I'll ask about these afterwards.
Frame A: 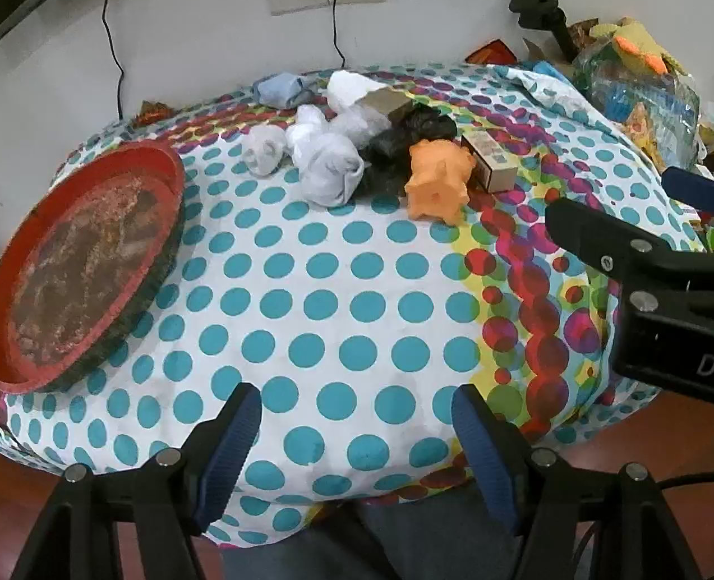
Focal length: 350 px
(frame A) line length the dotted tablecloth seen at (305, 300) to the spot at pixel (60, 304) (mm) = 274
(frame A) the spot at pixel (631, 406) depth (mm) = 211
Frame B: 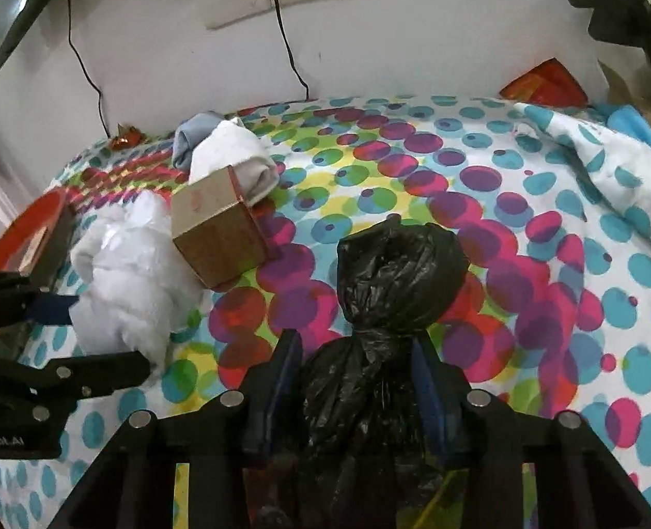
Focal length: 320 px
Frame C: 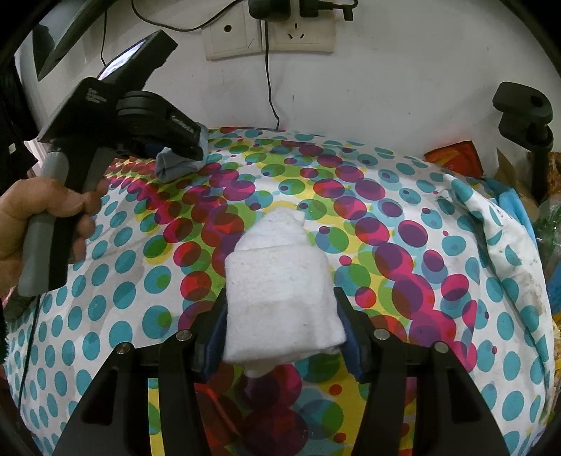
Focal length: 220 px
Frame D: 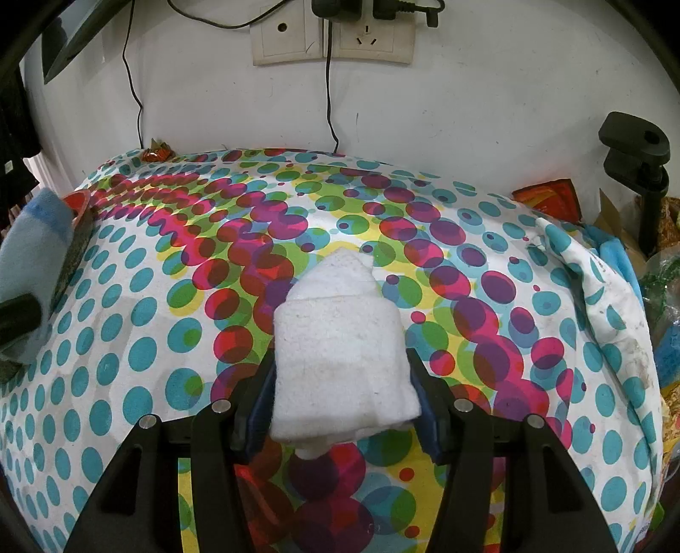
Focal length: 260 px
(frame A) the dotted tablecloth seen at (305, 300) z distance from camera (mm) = 244
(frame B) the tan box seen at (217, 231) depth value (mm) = 153
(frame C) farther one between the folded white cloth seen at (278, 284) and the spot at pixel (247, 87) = spot at pixel (247, 87)
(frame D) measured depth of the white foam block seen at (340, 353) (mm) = 85
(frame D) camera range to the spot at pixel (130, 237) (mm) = 197
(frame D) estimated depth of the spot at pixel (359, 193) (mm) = 220
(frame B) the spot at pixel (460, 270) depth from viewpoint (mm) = 111
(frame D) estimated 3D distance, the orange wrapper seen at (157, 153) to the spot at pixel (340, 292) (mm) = 431
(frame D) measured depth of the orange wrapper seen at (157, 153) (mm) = 310
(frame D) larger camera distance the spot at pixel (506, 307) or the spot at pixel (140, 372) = spot at pixel (506, 307)
